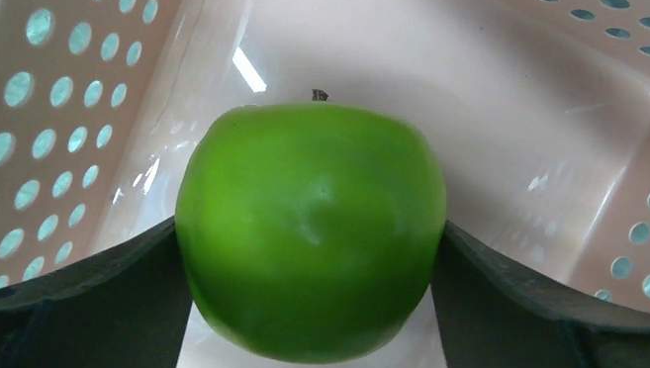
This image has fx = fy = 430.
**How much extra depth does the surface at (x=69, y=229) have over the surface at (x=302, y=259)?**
46 mm

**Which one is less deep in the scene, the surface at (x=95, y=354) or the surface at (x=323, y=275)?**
the surface at (x=95, y=354)

